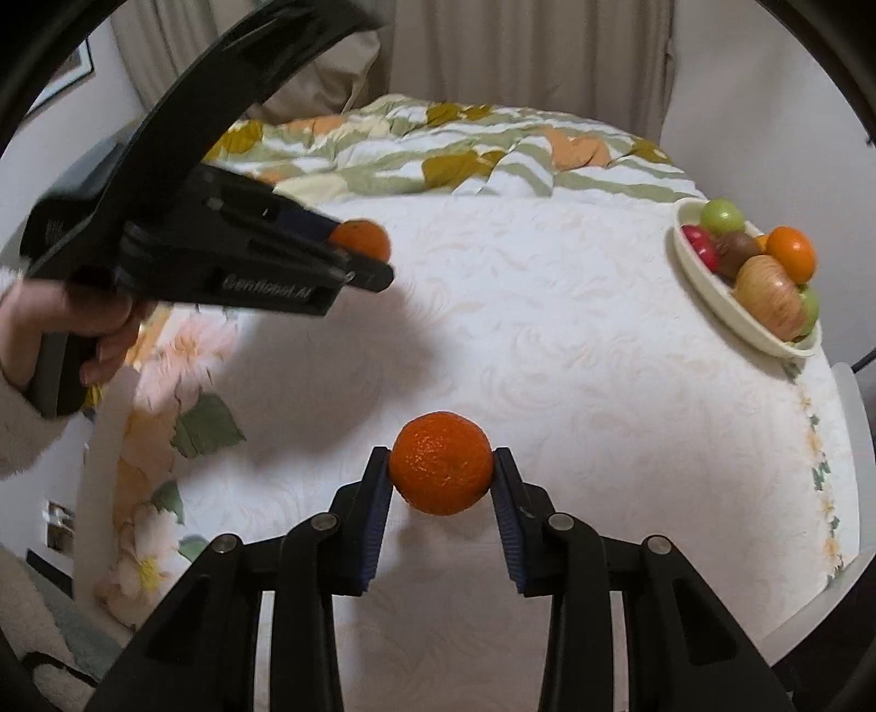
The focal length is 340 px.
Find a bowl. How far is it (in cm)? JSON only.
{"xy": [713, 290], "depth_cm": 18.2}
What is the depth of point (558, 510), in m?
0.15
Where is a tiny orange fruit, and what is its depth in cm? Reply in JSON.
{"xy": [366, 238], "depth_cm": 16.8}
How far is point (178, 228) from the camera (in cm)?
6.5
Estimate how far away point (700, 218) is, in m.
0.24
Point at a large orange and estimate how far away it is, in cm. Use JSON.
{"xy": [442, 455], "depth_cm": 10.1}
